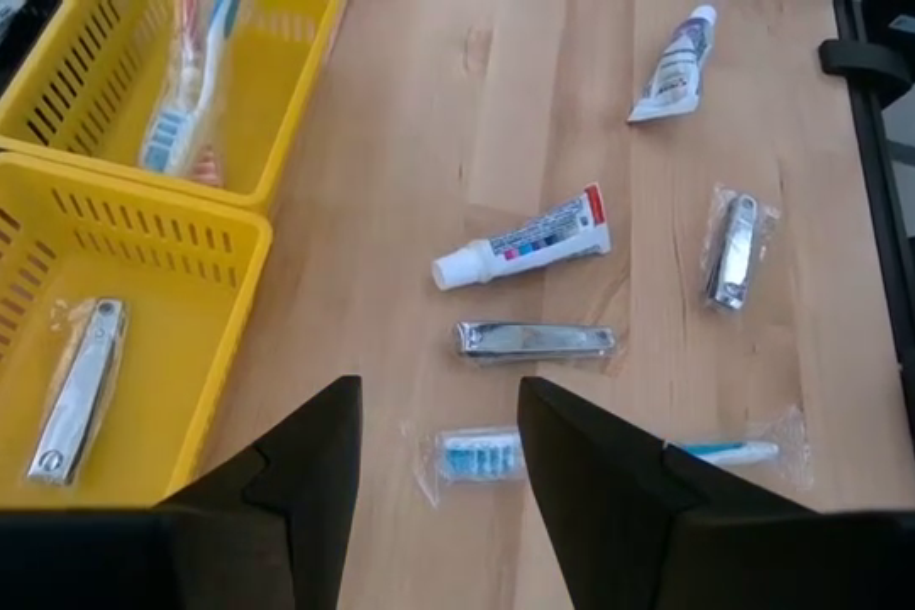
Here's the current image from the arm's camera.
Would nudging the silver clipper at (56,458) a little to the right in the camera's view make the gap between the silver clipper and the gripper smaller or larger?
smaller
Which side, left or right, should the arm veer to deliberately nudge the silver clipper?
left
